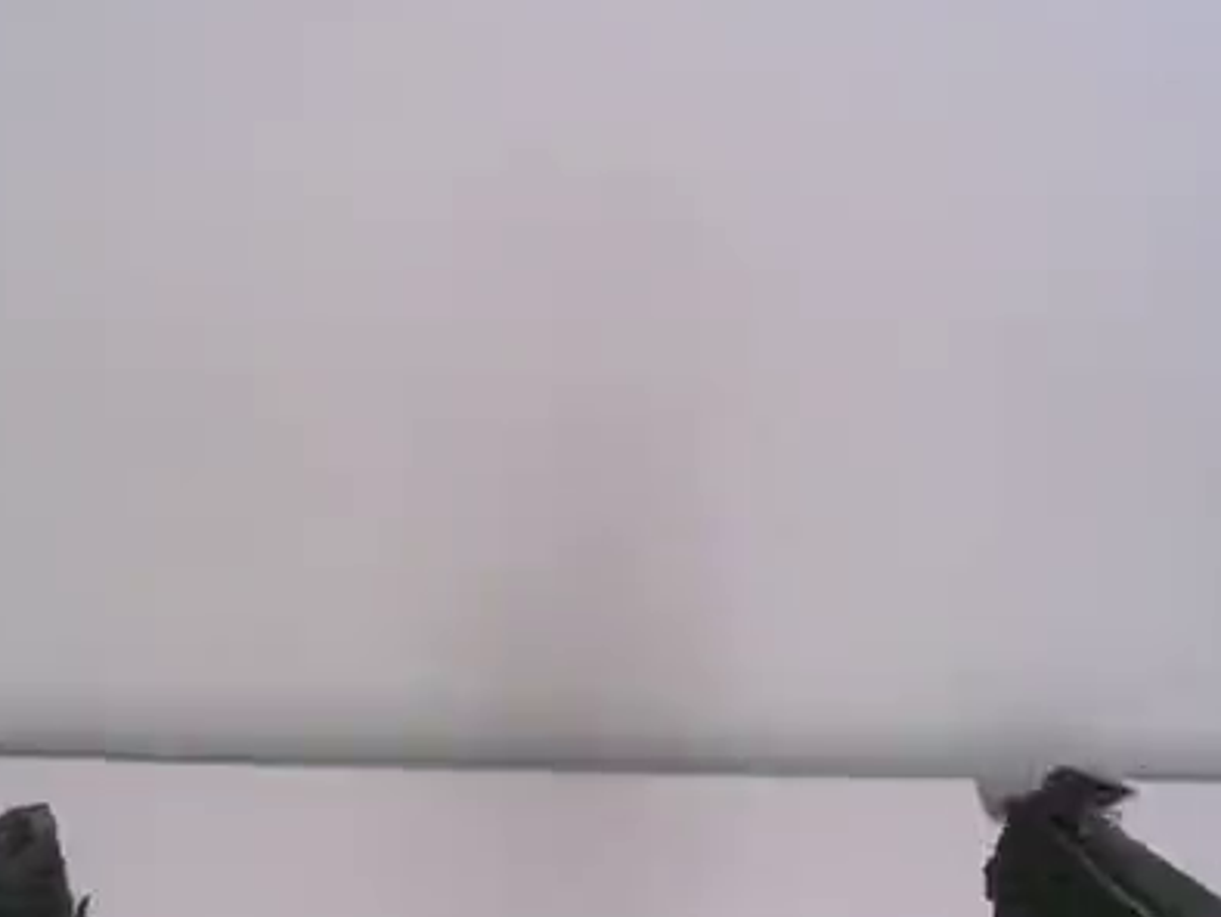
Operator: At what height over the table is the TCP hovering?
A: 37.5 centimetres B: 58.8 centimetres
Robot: A: 37.5 centimetres
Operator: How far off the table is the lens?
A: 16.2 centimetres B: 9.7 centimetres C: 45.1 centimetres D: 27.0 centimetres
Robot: C: 45.1 centimetres
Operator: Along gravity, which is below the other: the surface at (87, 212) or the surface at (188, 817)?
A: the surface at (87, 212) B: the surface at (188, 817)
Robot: B: the surface at (188, 817)
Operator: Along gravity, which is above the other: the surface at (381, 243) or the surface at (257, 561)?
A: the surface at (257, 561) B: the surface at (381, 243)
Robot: B: the surface at (381, 243)
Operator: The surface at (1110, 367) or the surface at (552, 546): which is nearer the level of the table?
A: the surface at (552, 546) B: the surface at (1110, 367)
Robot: A: the surface at (552, 546)
